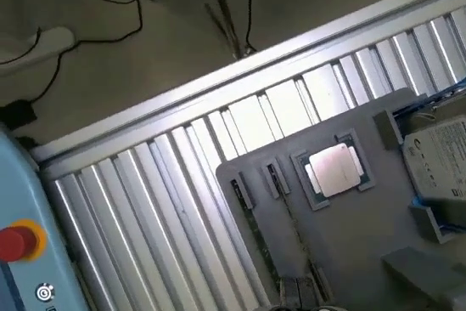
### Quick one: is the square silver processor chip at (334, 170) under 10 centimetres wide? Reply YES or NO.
YES.

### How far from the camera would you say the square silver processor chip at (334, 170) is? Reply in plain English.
The distance between the lens and the square silver processor chip at (334, 170) is 30.9 centimetres.

